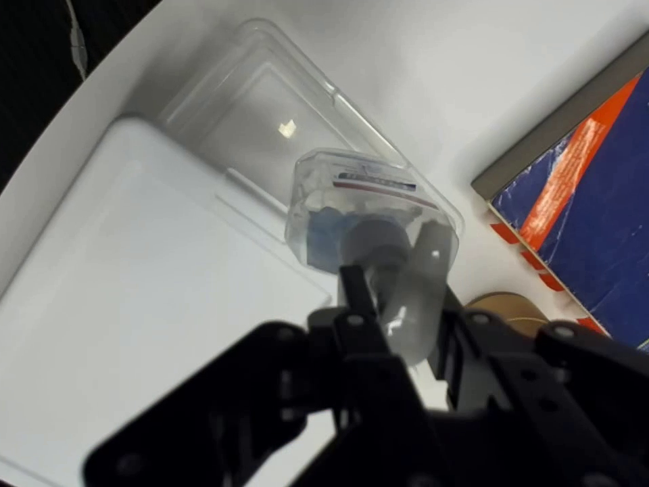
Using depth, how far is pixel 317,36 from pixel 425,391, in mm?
~384 mm
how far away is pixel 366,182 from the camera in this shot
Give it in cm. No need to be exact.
~21 cm
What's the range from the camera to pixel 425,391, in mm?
~555 mm
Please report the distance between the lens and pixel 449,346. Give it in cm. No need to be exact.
~13 cm
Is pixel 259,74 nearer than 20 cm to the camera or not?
no
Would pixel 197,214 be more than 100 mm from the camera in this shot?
yes
